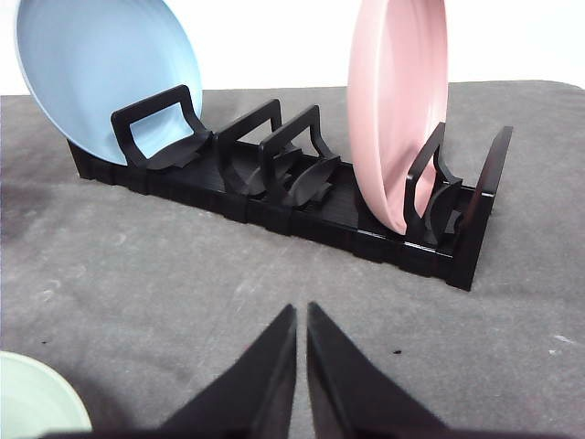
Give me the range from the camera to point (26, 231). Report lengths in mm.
The depth is 363mm.
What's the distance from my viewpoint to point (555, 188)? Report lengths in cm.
It's 40.3cm away.
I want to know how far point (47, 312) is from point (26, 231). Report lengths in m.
About 0.115m.
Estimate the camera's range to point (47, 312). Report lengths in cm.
Around 28.4cm.
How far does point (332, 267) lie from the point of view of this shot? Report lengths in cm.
The camera is 31.6cm from point (332, 267).
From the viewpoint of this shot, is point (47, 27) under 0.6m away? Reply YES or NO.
YES.
